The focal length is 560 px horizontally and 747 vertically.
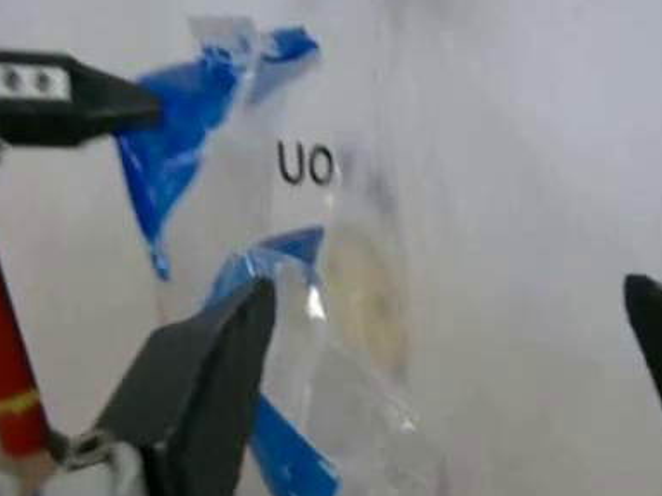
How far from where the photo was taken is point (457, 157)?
1.497ft

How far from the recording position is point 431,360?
1.719ft

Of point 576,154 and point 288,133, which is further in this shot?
point 288,133

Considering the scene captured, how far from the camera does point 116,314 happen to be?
2.720 ft

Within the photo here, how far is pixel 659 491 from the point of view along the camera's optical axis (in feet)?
1.393

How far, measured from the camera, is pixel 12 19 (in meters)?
0.772

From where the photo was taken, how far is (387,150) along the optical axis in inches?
19.53

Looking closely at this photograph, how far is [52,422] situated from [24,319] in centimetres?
16.3

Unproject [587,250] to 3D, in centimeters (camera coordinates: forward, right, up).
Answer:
(41.2, 19.7, -0.1)

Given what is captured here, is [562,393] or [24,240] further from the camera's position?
[24,240]

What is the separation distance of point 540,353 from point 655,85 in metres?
0.183

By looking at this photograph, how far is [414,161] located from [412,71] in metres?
0.056

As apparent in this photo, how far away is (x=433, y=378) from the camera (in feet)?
1.733

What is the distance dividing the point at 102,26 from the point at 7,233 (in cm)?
41.3

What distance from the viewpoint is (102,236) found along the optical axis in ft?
2.604

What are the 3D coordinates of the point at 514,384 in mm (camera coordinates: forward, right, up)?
(478, 164, -91)

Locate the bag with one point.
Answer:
(304,400)

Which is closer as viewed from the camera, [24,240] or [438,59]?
[438,59]
